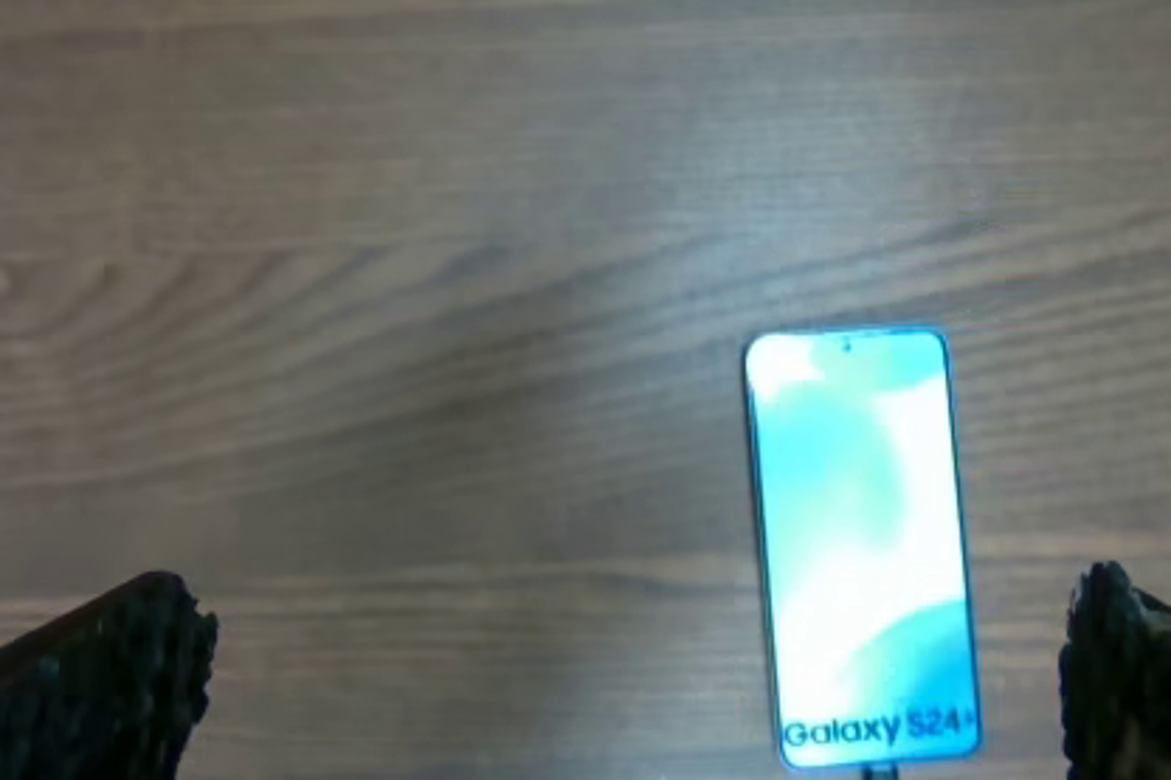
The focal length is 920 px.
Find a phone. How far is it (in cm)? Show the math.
Location: (848, 387)
Edge pixels: (760, 554), (964, 536)
Size in the image = sqrt((964 - 760)**2 + (554 - 536)**2) = 205 px
Physical size ~ 7.6 cm
Distance from the camera = focal length * physical size / size in the image = 920 * 7.6 / 205 = 34.1 cm
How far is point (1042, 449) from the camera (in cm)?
34.8
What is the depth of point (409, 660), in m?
0.336
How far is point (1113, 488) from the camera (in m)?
0.348
